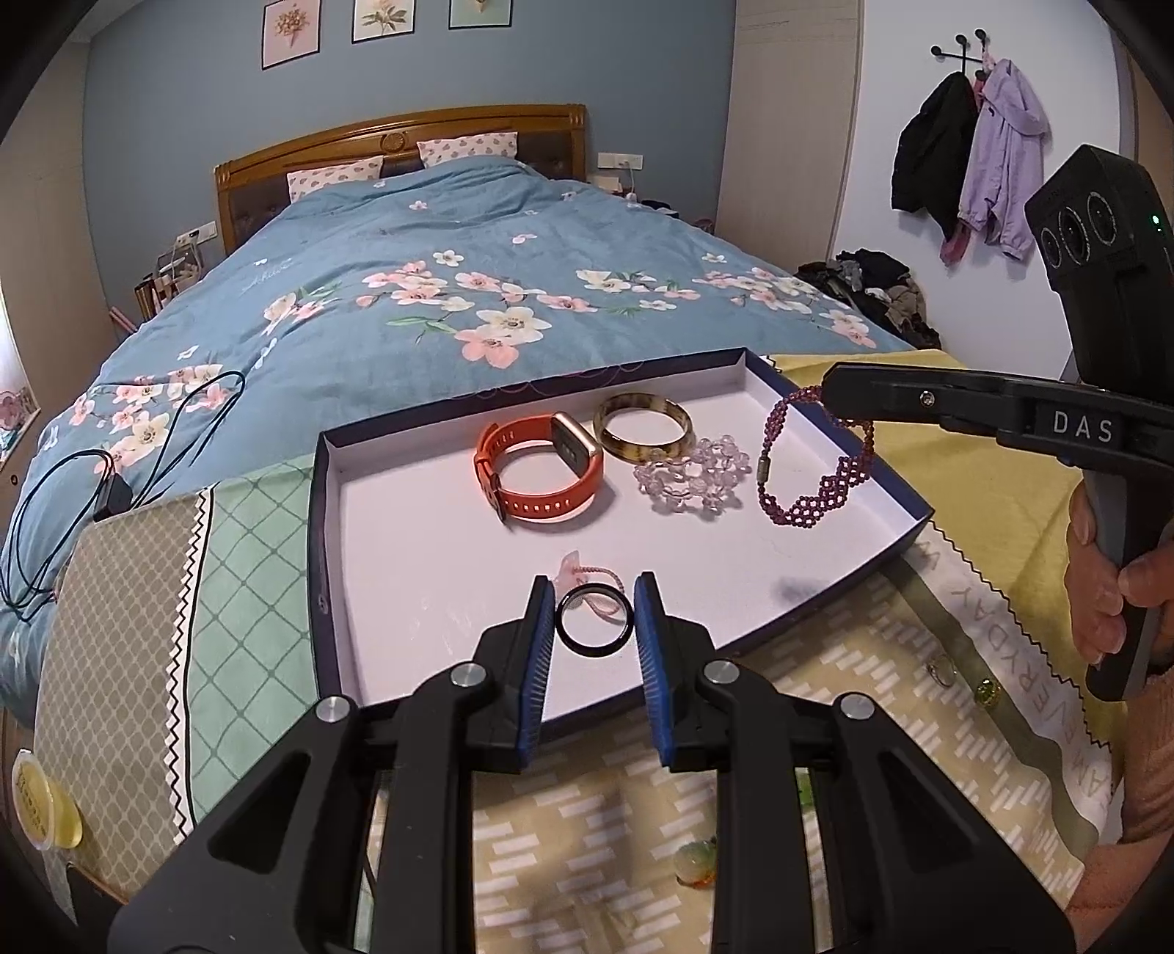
1. The orange watch less wide than 0.04 m? Write 1 for yes and 0 for no.
0
